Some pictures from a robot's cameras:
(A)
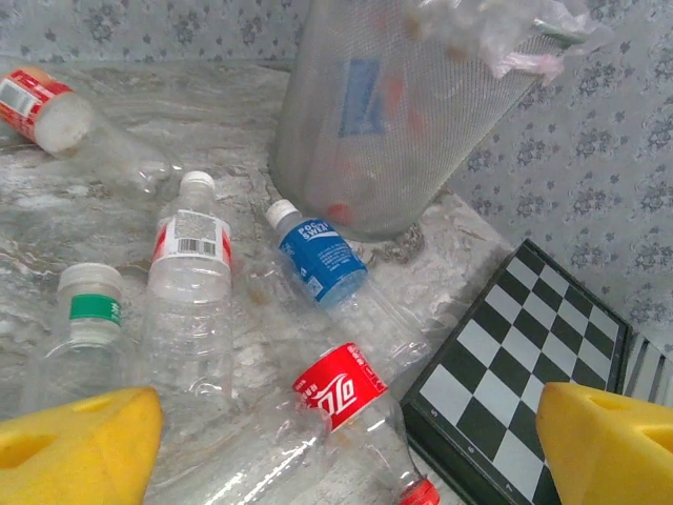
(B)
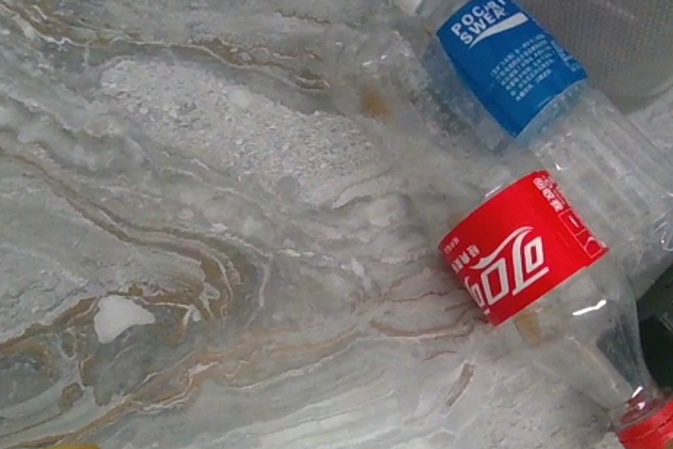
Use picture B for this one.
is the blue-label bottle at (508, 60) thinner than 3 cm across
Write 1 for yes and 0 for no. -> 0
